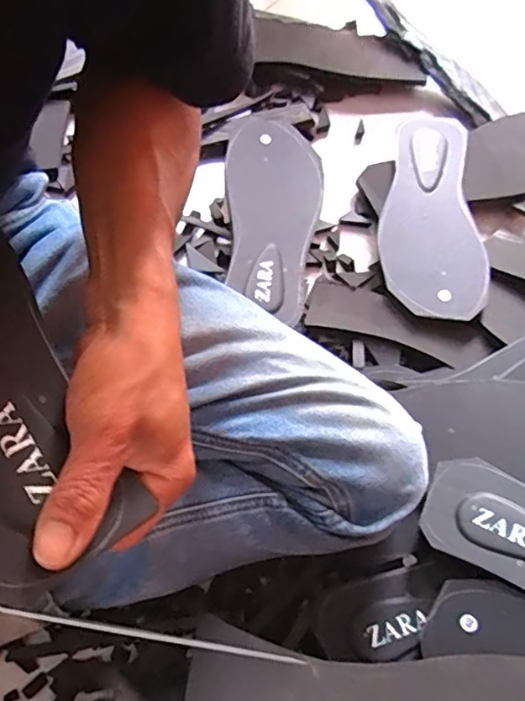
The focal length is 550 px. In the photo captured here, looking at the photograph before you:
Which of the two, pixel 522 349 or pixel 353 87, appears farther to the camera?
pixel 353 87

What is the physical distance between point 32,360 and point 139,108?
0.160 metres

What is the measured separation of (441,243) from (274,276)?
171 mm

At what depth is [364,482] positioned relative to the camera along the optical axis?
0.352 meters

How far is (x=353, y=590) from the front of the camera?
1.360 feet

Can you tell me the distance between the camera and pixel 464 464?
42.9 centimetres

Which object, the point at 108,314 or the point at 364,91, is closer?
the point at 108,314

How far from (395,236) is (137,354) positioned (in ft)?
1.291

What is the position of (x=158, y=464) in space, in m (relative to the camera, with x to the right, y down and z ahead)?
(-0.047, 0.051, 0.238)

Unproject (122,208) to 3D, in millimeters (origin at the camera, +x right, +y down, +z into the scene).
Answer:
(-74, -74, 283)

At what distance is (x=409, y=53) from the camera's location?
685 mm

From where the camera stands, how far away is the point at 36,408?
0.235 metres

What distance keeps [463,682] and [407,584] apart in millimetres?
86

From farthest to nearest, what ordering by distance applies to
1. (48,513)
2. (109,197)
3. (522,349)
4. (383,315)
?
(383,315), (522,349), (109,197), (48,513)

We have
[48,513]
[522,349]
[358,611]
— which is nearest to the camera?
[48,513]

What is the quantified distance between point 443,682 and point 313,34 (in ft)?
2.234

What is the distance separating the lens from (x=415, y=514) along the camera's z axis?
416 mm

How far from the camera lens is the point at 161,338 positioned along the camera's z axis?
24.5 centimetres

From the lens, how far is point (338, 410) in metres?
0.362

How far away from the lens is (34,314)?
0.842ft

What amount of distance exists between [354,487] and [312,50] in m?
0.556

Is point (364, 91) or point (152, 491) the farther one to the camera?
point (364, 91)

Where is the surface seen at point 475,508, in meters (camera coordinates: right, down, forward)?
(0.152, 0.115, 0.408)
